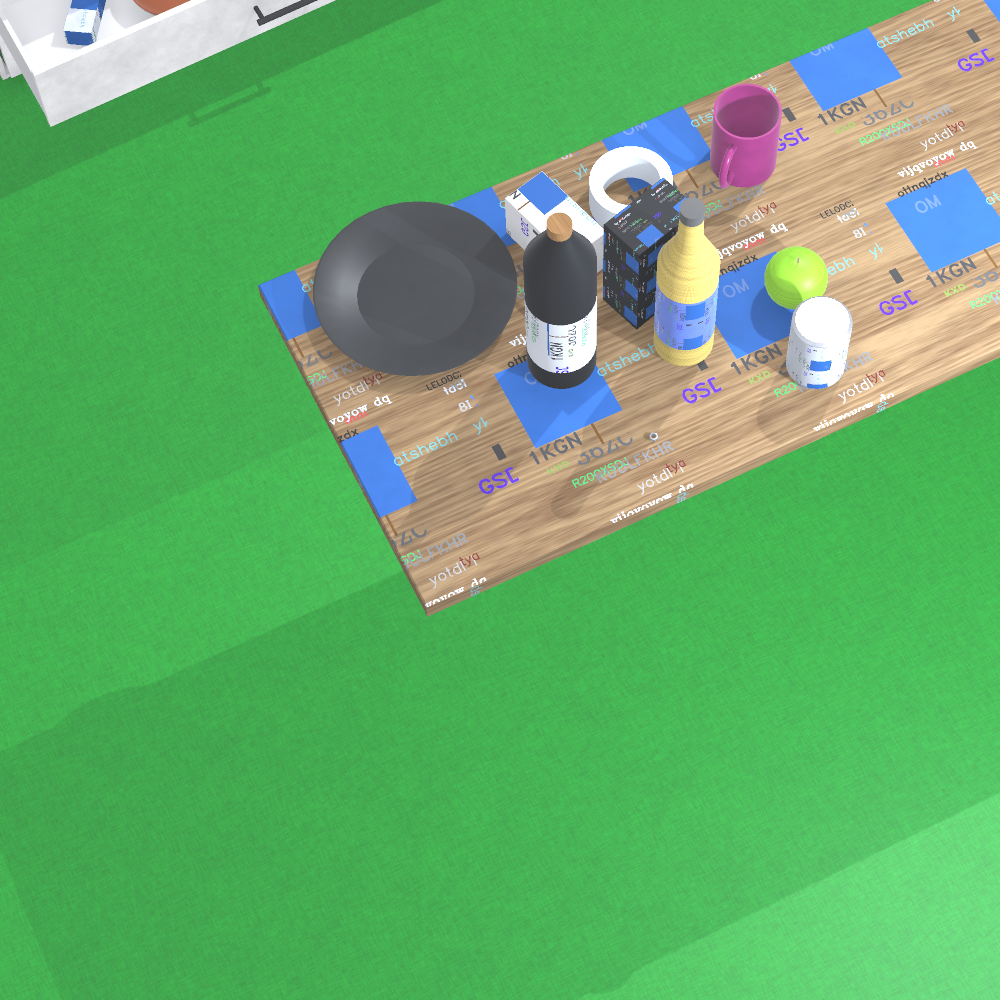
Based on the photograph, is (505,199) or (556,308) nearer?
(556,308)

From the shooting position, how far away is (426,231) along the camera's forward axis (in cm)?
326.0

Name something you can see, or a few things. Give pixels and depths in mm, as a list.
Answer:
- bottle (560, 304): 2977 mm
- plate (415, 288): 3227 mm

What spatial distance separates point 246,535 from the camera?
3.839 metres

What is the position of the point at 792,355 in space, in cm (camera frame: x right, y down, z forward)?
(36.3, -17.9, 310.8)

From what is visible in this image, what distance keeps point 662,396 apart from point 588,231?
0.753 ft

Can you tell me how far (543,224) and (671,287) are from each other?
240mm

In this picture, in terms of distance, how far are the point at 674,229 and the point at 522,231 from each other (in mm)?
243

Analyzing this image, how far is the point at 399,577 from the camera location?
12.462 ft

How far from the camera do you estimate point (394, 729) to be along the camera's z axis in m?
3.686

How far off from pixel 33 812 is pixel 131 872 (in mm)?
176

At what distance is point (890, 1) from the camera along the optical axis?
13.986 ft

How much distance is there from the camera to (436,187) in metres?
4.119

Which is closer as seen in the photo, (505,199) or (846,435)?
(505,199)

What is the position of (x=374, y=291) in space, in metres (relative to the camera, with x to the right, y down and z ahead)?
(-0.162, -0.268, 3.227)

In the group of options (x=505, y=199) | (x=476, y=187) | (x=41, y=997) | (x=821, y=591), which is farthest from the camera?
(x=476, y=187)

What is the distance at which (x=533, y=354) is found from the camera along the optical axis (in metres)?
3.114

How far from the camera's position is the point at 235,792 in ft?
11.972
